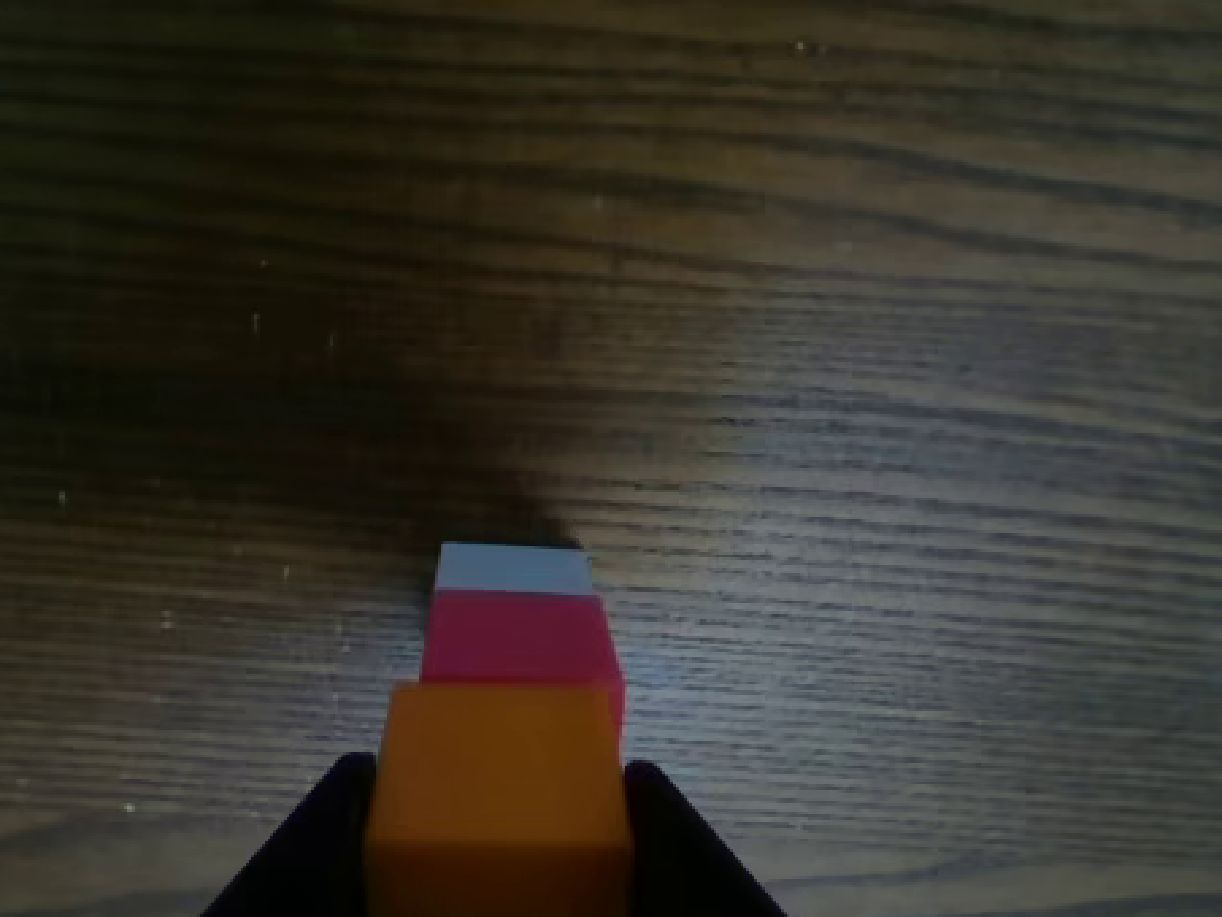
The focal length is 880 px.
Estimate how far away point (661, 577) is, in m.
0.16
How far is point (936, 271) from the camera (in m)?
0.15
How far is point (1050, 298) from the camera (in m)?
0.15
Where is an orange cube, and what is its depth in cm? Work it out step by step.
Location: (496, 850)
Opposite edges: (369, 829), (628, 829)
Span in the image = 628 − 369 = 259 px
True span ≈ 2.4 cm
Depth = focal length × true span ÷ span in the image = 880 × 2.4 ÷ 259 = 8.2 cm
